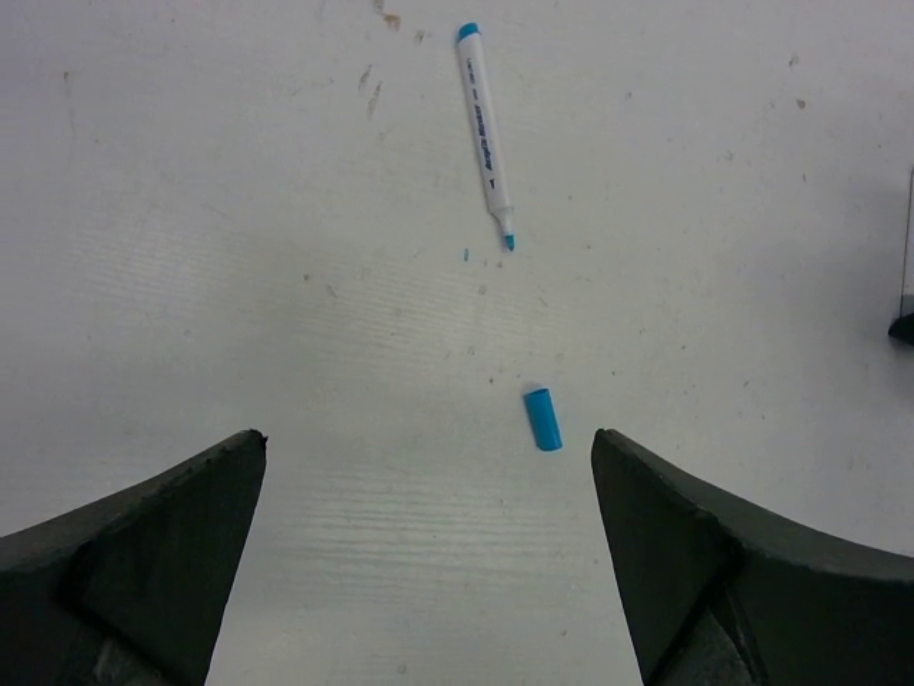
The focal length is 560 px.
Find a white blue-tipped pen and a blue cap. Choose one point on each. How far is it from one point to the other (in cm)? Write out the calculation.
White blue-tipped pen: pixel (477, 92), depth ≈ 28.0 cm
Blue cap: pixel (537, 400), depth ≈ 28.2 cm
Offset across the image ≈ 15.9 cm
Depth offset = 28.2 − 28.0 = 0.2 cm
Total distance = √(offset across the image² + depth offset²) = √(15.9² + 0.2²) = 15.9 cm
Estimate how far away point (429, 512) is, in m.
0.270
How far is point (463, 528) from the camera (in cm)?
27.5
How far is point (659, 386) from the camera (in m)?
0.312
